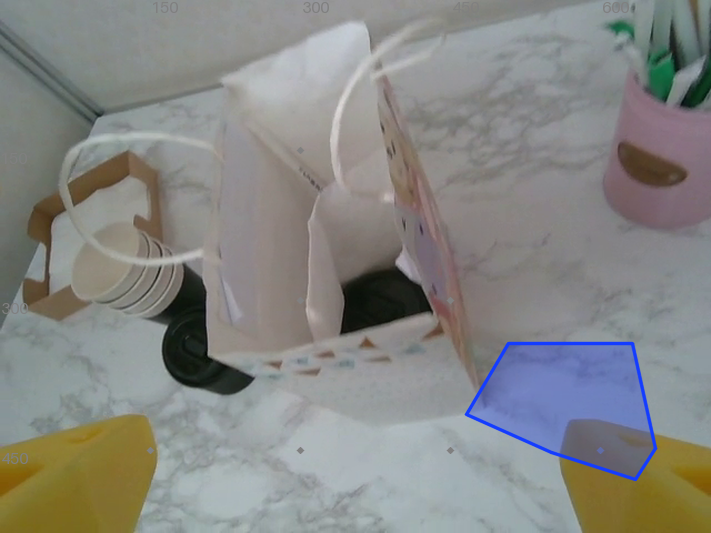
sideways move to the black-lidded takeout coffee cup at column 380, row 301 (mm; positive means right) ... 16
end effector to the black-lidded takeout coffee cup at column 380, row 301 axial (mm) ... 225
